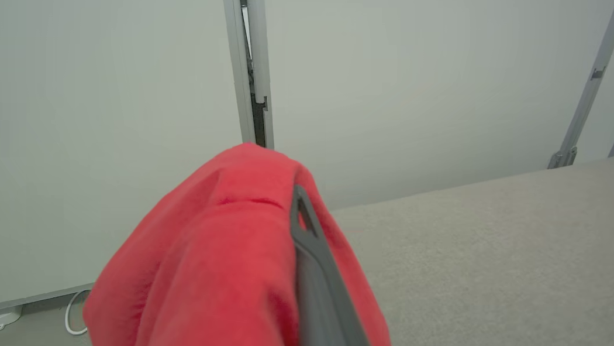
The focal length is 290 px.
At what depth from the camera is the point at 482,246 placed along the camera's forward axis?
0.391 meters

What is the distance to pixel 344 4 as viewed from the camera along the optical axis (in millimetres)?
597

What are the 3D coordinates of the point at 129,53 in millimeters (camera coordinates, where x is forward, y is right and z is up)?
(502, -331, 223)

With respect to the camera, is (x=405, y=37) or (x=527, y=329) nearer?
(x=527, y=329)

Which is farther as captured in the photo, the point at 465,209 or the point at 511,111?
the point at 511,111

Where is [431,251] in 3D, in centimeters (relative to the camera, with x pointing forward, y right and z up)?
(38.6, 16.5, -10.5)

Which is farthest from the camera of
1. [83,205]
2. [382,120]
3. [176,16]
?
[382,120]

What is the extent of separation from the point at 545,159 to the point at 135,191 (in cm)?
138.7

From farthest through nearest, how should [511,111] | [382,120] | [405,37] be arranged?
[511,111], [382,120], [405,37]

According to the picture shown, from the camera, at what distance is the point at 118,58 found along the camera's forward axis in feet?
1.636

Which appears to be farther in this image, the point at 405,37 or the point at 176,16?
the point at 405,37

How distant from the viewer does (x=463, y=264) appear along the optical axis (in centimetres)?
36.2

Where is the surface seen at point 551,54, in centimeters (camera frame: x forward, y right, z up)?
(85.9, 71.9, 34.8)

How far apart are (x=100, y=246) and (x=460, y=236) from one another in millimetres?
768

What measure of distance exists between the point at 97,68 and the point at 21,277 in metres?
0.560

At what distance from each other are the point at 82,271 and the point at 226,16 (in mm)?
703

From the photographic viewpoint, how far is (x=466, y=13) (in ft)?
2.299

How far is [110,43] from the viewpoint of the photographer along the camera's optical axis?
0.484m

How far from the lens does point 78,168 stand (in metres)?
0.554

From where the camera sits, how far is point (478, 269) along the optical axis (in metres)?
0.355

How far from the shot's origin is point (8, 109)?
0.465 metres

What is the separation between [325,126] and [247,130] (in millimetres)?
196

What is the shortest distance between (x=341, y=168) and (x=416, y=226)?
37.6 centimetres
